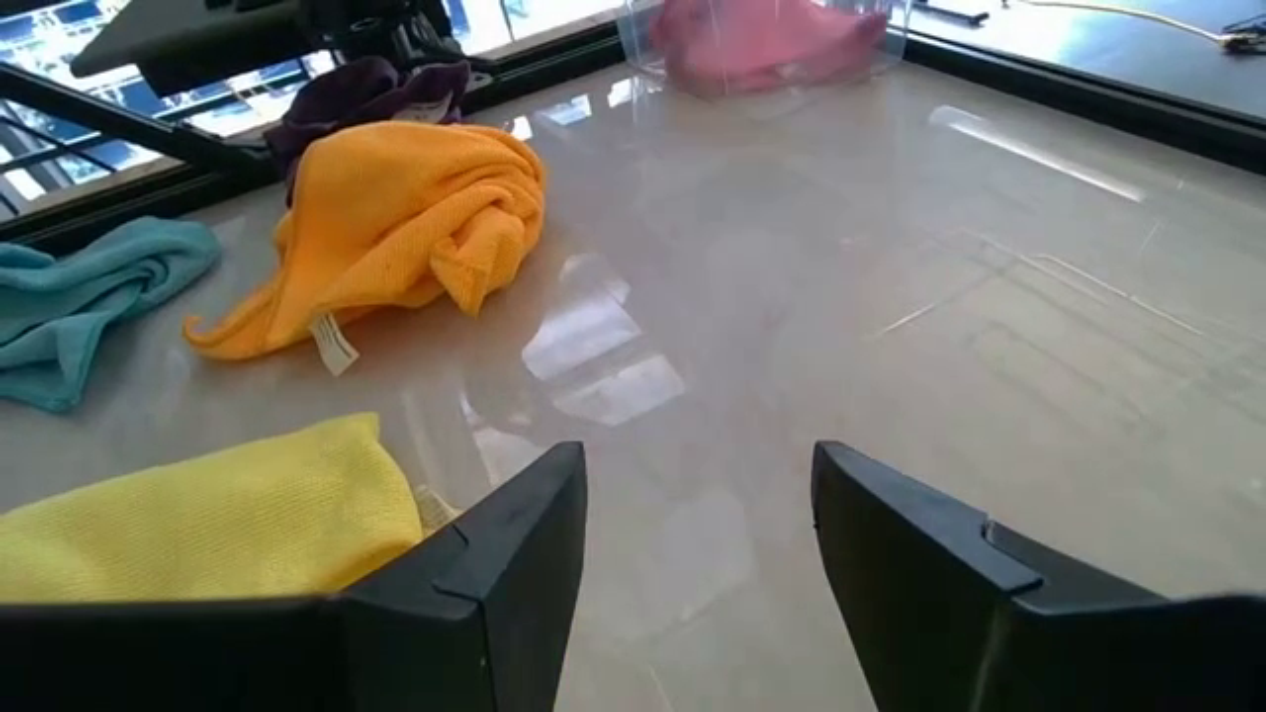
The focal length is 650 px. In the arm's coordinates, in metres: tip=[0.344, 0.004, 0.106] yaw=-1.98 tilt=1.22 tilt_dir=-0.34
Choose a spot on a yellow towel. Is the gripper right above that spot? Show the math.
Yellow towel: at (410, 226)
Going straight down, the gripper lands: below the picture
Error right in the picture ≈ -0.148 m
Error up in the picture ≈ 0.229 m
Picture right, in the arm's axes = (cos(yaw), sin(yaw)) = (cos(-1.98), sin(-1.98)) = (-0.398, -0.917)
Picture up, in the arm's axes = (-sin(yaw), cos(yaw)) = (0.917, -0.398)
Move = error right × picture right + error up × picture up = -0.148 × (-0.398, -0.917) + 0.229 × (0.917, -0.398) = (0.269, 0.045) m
New position = tip + move = (0.344, 0.004) + (0.269, 0.045) = (0.613, 0.049) m
Distance to move = √(0.269² + 0.045²) = 0.273 m
Lined up (within 0.02 m)? 0.273 ≥ 0.02, so no
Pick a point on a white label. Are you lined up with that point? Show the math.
White label: at (337, 349)
Going straight down, the gripper lands: below the picture
Error right in the picture ≈ -0.189 m
Error up in the picture ≈ 0.180 m
Picture right, in the arm's axes = (cos(yaw), sin(yaw)) = (cos(-1.98), sin(-1.98)) = (-0.398, -0.917)
Picture up, in the arm's axes = (-sin(yaw), cos(yaw)) = (0.917, -0.398)
Move = error right × picture right + error up × picture up = -0.189 × (-0.398, -0.917) + 0.180 × (0.917, -0.398) = (0.240, 0.102) m
New position = tip + move = (0.344, 0.004) + (0.240, 0.102) = (0.584, 0.106) m
Distance to move = √(0.240² + 0.102²) = 0.261 m
Lined up (within 0.02 m)? 0.261 ≥ 0.02, so no
